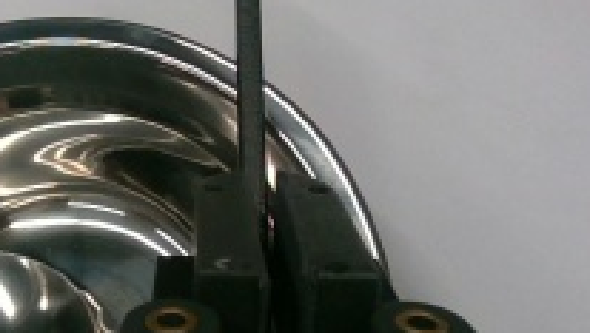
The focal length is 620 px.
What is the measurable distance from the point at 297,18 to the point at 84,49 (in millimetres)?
94

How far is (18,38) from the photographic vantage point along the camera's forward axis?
136 mm

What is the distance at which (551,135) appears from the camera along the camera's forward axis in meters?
0.201

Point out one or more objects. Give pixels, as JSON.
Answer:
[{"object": "thin black stick", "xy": [246, 35]}]

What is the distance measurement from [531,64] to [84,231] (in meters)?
0.151

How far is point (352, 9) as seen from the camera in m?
0.218

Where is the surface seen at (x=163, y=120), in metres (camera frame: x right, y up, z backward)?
(-0.031, 0.011, -0.144)

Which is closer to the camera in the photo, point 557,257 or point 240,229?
point 240,229

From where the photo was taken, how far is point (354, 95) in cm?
20.1

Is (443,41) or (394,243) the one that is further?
(443,41)

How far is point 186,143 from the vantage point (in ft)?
0.462

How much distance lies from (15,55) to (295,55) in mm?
96

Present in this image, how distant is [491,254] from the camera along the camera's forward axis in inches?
7.06

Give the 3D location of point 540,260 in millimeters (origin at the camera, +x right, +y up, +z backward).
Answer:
(66, -26, -180)

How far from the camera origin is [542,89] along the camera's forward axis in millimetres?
210

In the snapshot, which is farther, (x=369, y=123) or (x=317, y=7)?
(x=317, y=7)

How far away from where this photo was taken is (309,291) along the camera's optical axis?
0.076 m

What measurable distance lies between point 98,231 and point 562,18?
171 millimetres
